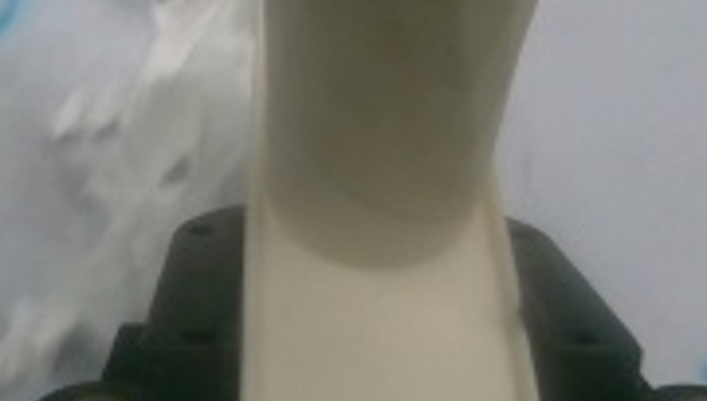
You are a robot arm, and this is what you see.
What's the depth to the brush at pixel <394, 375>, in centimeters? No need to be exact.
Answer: 8 centimeters
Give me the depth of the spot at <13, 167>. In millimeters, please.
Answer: 185 millimeters
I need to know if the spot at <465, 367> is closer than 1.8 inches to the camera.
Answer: nope
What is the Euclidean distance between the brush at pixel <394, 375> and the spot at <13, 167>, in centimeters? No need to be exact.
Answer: 13 centimeters
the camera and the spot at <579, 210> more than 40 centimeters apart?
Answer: nope
